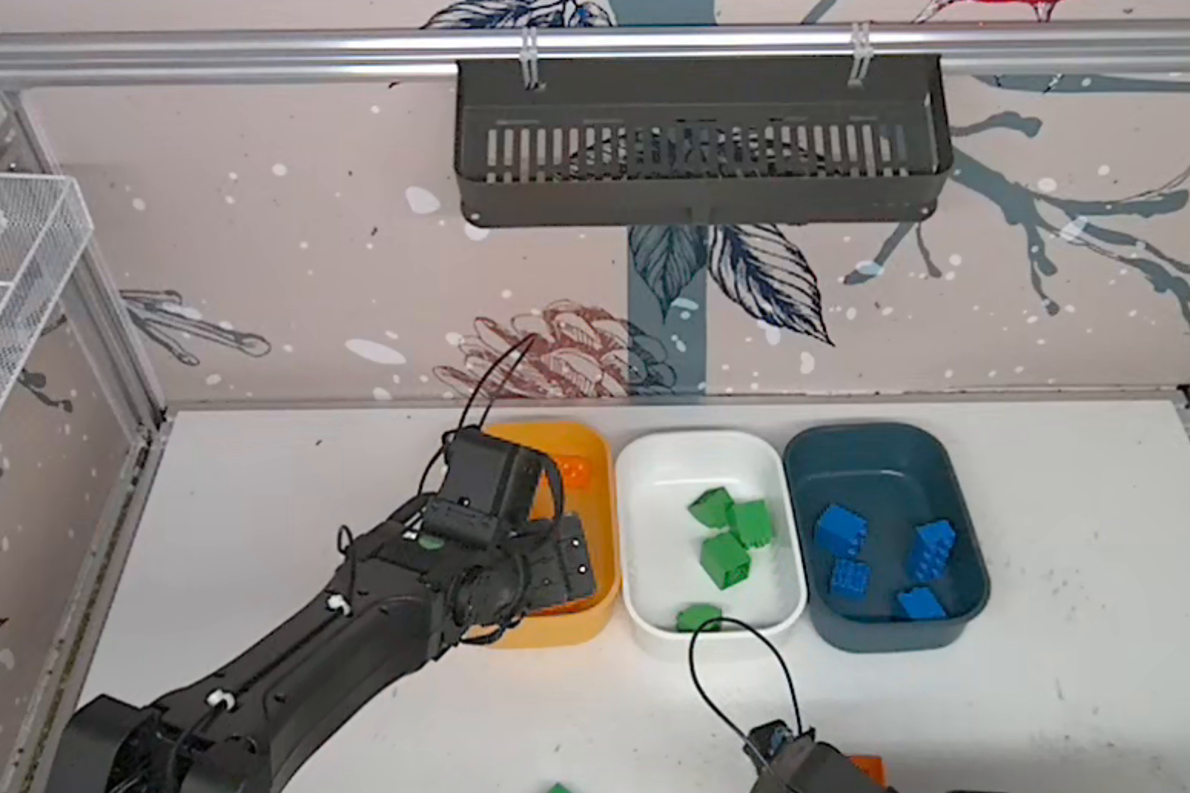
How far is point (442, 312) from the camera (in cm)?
119.2
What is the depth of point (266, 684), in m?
0.532
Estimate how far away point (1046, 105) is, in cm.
101.8
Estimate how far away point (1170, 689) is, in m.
1.008
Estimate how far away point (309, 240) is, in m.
1.123
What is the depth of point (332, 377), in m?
1.254
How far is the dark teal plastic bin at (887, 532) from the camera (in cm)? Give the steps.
Edges: (798, 549), (976, 516)
Physical span ≈ 17.0 cm
Span in pixels = √((976 − 798)² + (549 − 516)²) = 181 px
Focal length ≈ 1120 px
Depth = focal length × physical span ÷ span in pixels = 1120 × 17.0 ÷ 181 = 105.2 cm
